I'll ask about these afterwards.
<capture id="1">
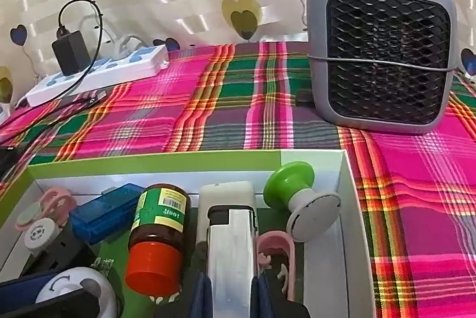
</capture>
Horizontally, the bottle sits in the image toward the left.
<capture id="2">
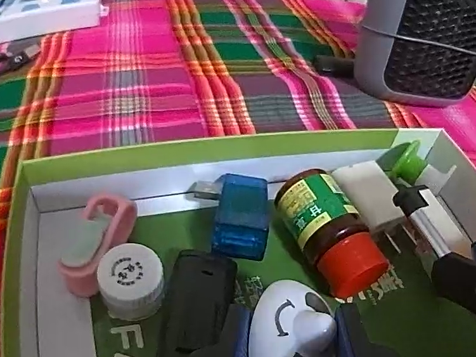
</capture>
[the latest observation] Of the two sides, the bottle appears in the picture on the right.
